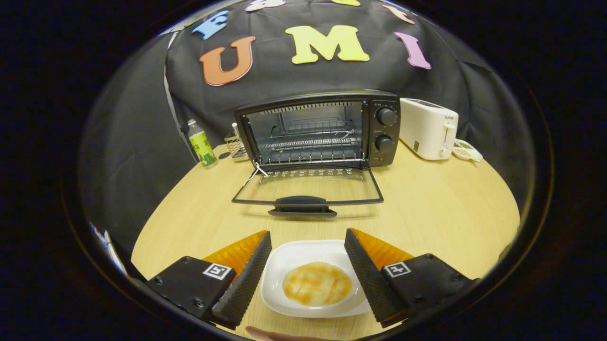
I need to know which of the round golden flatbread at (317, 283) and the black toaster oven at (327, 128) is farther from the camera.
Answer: The black toaster oven
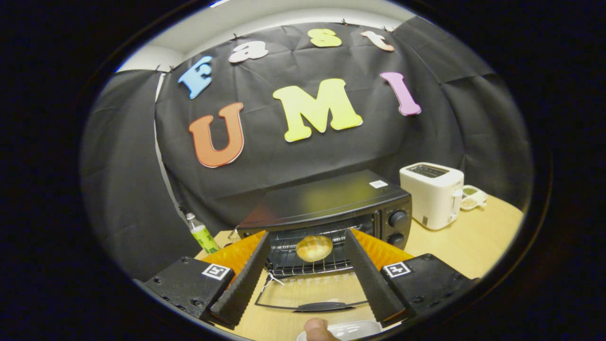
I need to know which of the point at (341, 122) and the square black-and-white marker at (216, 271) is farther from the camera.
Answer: The point at (341, 122)
